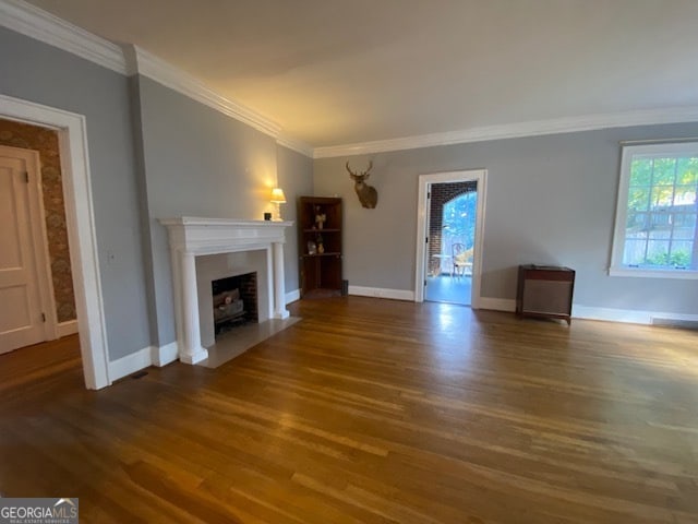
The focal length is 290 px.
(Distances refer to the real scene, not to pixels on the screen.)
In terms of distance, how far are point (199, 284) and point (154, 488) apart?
194 centimetres

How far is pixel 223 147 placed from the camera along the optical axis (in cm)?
336

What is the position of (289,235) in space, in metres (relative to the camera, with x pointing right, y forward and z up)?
(-1.02, 5.00, 0.46)

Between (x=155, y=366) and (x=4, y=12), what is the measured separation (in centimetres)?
274

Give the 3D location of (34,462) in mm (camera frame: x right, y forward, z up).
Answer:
(-1764, 1633, -1122)

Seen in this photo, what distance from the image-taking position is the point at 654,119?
3.65m

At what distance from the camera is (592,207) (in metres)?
3.99

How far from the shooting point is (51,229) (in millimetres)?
3420

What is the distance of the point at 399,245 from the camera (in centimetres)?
511

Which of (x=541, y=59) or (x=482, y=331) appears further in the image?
(x=482, y=331)

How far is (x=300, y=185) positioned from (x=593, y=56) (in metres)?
4.02

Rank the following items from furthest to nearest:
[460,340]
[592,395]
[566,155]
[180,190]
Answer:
1. [566,155]
2. [460,340]
3. [180,190]
4. [592,395]

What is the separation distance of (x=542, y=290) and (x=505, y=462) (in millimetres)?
2972

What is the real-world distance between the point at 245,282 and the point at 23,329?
92.1 inches

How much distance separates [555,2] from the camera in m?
1.85

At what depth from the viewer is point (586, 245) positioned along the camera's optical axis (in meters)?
4.07

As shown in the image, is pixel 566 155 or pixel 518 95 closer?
pixel 518 95

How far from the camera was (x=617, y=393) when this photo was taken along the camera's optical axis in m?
2.30

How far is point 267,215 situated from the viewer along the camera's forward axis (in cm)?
400

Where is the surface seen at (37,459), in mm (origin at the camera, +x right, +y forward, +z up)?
(-1771, 1657, -1120)

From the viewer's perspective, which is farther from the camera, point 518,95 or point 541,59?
point 518,95

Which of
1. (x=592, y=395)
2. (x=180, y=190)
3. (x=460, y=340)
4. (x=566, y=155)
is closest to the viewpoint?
(x=592, y=395)

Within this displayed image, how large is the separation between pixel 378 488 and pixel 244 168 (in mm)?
3558
